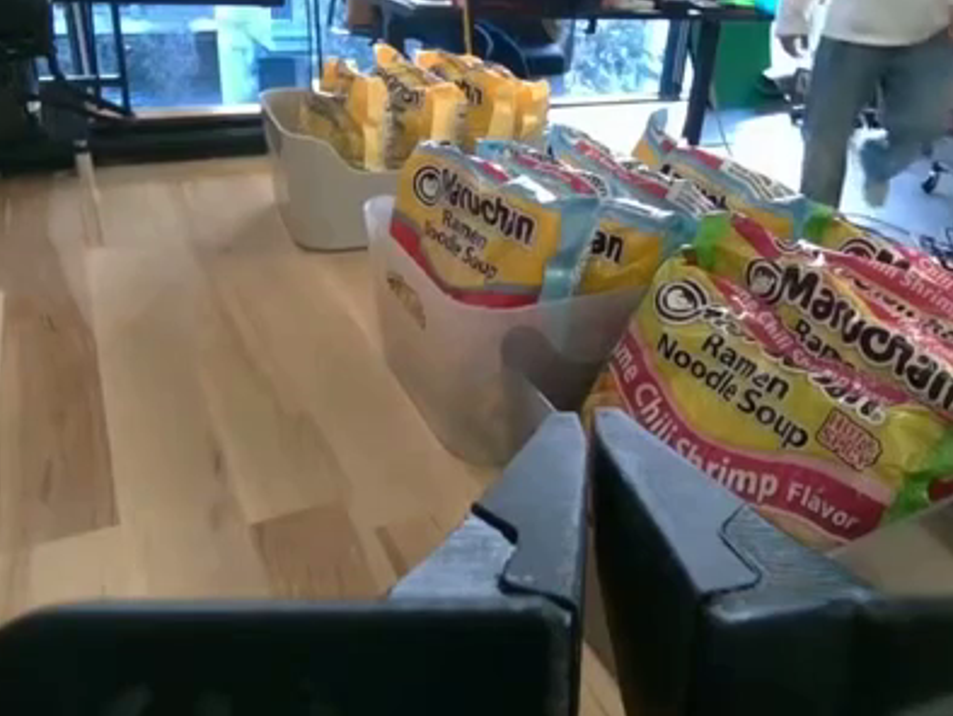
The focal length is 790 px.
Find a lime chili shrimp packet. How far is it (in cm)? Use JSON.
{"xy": [818, 439], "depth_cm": 24.1}
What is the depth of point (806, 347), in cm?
28.3
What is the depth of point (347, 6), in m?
3.037
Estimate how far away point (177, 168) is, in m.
0.676
